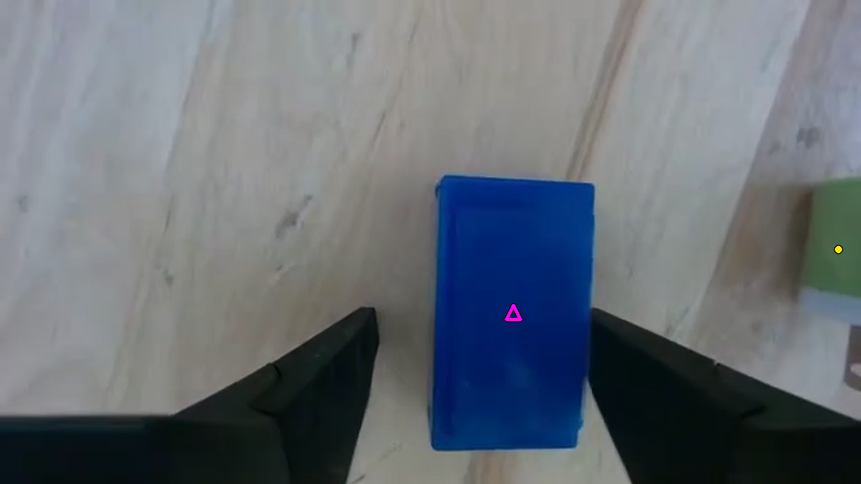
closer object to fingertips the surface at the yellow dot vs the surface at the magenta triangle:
the surface at the magenta triangle
